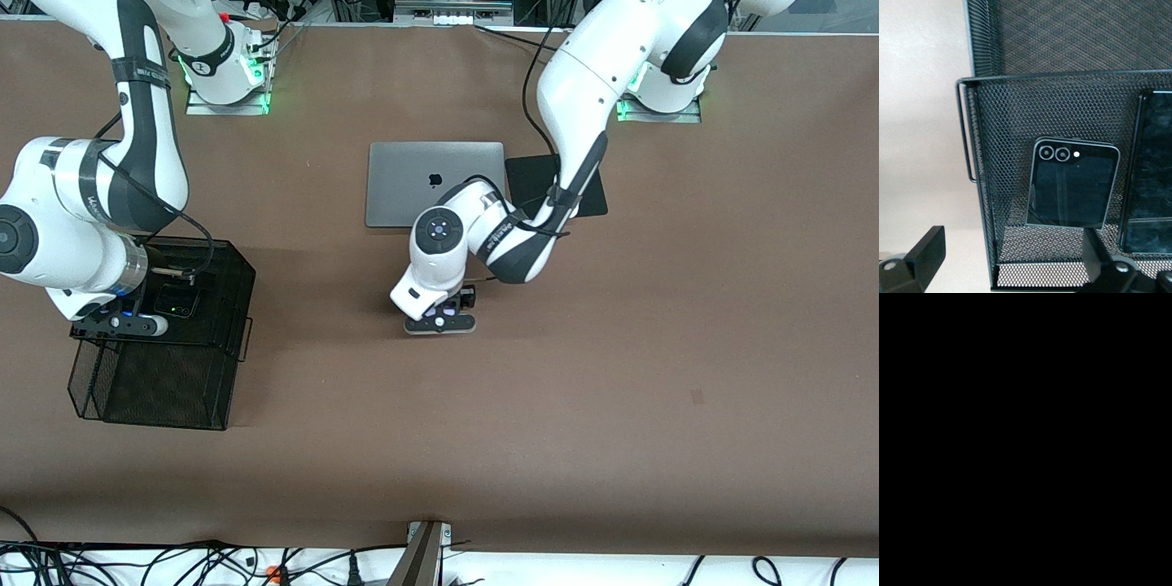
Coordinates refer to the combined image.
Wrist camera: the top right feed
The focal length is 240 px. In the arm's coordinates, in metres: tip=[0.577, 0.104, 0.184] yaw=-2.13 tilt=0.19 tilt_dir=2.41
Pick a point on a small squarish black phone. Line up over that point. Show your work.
Small squarish black phone: at (1072, 183)
Where the gripper would land: (1021, 188)
Gap right in the image ≈ 0.046 m
Gap up in the image ≈ 0.011 m
Image right, in the arm's axes = (cos(yaw), sin(yaw)) = (cos(-2.13), sin(-2.13)) = (-0.531, -0.848)
Image up, in the arm's axes = (-sin(yaw), cos(yaw)) = (0.848, -0.531)
Move = gap right × image right + gap up × image up = 0.046 × (-0.531, -0.848) + 0.011 × (0.848, -0.531) = (-0.015, -0.045) m
Target = tip + move = (0.577, 0.104) + (-0.015, -0.045) = (0.562, 0.059) m
Distance to move = √((-0.015)² + (-0.045)²) = 0.047 m
Already lined up (within 0.02 m)? 0.047 ≥ 0.02, so no
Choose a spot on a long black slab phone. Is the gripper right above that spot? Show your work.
Long black slab phone: at (1171, 174)
Where the gripper would land: (1021, 188)
Gap right in the image ≈ 0.128 m
Gap up in the image ≈ 0.024 m
Image right, in the arm's axes = (cos(yaw), sin(yaw)) = (cos(-2.13), sin(-2.13)) = (-0.531, -0.848)
Image up, in the arm's axes = (-sin(yaw), cos(yaw)) = (0.848, -0.531)
Move = gap right × image right + gap up × image up = 0.128 × (-0.531, -0.848) + 0.024 × (0.848, -0.531) = (-0.048, -0.121) m
Target = tip + move = (0.577, 0.104) + (-0.048, -0.121) = (0.529, -0.017) m
Distance to move = √((-0.048)² + (-0.121)²) = 0.130 m
Lined up (within 0.02 m)? 0.130 ≥ 0.02, so no
